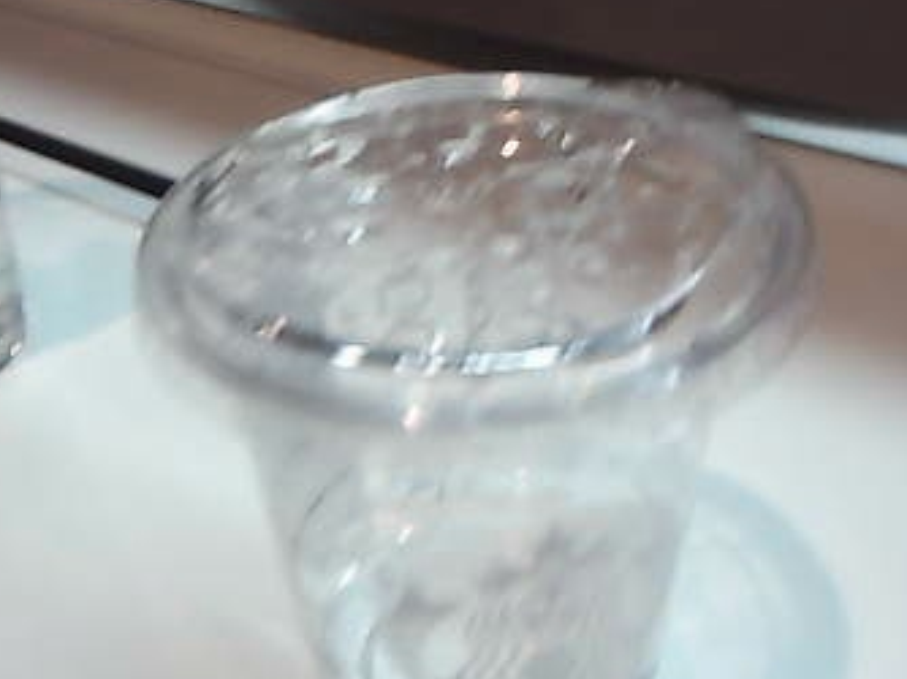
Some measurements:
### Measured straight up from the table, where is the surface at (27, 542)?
0 millimetres

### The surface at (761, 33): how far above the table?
42 millimetres

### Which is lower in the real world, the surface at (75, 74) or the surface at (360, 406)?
the surface at (75, 74)

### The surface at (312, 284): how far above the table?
105 millimetres

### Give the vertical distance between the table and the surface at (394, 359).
105 millimetres

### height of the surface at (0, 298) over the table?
18 millimetres

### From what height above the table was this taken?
193 millimetres

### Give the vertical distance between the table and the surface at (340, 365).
104 millimetres

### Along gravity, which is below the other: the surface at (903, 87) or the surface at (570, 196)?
the surface at (903, 87)

